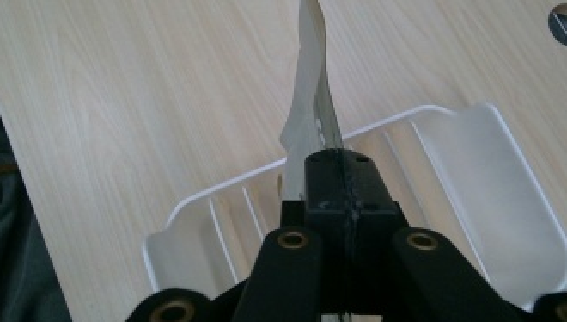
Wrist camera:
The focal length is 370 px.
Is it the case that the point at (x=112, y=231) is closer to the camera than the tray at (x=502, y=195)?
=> no
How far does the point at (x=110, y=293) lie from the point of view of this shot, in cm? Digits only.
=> 30.1
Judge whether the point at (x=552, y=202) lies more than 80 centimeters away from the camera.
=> no
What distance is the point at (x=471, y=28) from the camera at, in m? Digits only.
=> 0.350
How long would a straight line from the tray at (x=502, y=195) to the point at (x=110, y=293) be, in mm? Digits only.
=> 308
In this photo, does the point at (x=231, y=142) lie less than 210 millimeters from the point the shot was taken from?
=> no
